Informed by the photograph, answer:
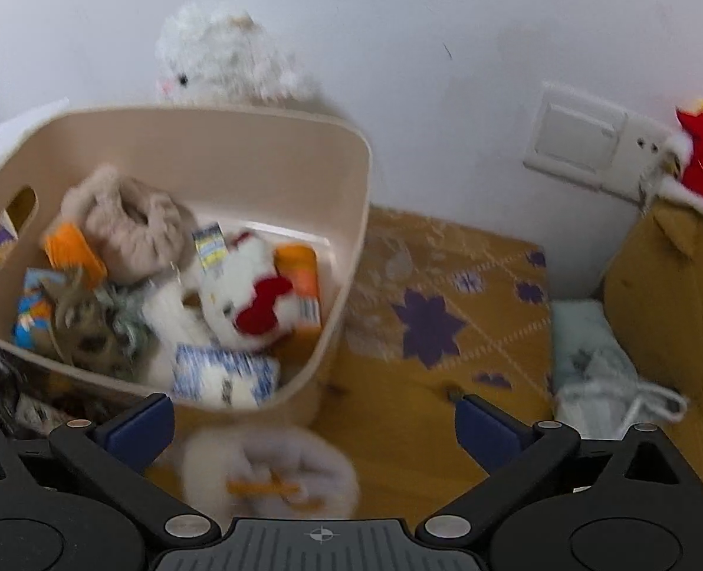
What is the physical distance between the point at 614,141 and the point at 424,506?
312 mm

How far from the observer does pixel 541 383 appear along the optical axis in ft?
0.955

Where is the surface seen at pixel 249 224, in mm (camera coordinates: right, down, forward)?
(-78, -47, 329)

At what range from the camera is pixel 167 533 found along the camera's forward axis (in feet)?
0.172

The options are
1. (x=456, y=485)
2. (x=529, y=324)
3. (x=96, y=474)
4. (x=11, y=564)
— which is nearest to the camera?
(x=11, y=564)

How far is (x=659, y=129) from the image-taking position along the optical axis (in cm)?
27.9

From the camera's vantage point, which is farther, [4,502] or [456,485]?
[456,485]

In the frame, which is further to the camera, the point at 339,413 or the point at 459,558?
the point at 339,413

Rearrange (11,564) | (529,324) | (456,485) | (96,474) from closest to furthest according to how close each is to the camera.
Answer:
(11,564), (96,474), (456,485), (529,324)

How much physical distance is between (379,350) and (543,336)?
0.437ft

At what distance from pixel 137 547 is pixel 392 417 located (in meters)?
0.234

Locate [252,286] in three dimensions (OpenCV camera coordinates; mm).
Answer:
(-48, 1, 209)

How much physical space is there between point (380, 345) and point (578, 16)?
0.955 ft

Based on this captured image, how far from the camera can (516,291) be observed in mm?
353

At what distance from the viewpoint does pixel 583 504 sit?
0.190 feet

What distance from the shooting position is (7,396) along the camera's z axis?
0.191 meters

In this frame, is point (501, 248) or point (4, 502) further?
point (501, 248)

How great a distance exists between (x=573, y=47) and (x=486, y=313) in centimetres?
22.2

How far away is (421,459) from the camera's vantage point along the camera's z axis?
0.249 meters

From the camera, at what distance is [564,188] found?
1.156 ft

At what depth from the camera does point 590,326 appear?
337 millimetres

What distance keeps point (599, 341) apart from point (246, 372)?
0.285 metres

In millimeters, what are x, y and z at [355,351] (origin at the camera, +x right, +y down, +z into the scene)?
(3, 46, 301)
